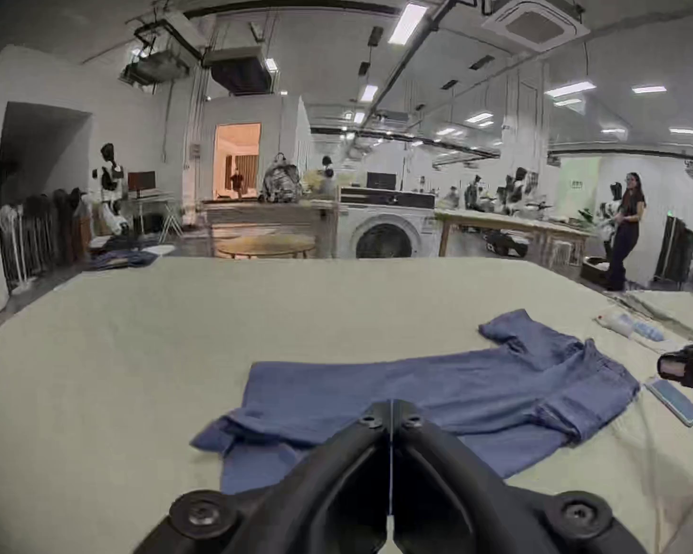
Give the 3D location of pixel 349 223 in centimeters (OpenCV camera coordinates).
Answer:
(1.2, -31.1, 156.1)

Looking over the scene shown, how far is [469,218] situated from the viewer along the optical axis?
1610 mm

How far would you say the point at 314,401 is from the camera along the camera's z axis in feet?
1.118

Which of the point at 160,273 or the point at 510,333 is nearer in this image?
the point at 510,333

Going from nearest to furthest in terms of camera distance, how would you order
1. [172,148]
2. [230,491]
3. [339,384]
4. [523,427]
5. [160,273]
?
[230,491] → [523,427] → [339,384] → [160,273] → [172,148]

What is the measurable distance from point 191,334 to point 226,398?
0.672ft

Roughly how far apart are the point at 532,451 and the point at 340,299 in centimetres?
54.1

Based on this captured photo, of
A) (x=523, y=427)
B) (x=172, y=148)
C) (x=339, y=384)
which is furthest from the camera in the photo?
(x=172, y=148)

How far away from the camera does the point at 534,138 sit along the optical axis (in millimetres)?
5187

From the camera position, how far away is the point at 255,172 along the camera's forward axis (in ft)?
19.650

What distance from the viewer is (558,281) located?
88.9cm

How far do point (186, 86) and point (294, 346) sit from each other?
691.7cm

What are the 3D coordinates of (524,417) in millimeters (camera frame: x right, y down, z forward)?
(235, 194, 278)

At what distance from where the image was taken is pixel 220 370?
1.271 ft

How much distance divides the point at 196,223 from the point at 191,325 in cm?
592.7

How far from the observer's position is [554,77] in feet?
14.650

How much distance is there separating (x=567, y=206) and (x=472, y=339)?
5492mm

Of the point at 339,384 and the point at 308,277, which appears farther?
the point at 308,277

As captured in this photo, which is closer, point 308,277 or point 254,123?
point 308,277

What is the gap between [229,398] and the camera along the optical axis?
33.3 cm

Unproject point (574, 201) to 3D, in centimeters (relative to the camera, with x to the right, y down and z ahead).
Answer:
(425.2, -150.1, 375.3)

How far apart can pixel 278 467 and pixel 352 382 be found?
6.78 inches

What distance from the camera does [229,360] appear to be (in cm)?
41.4
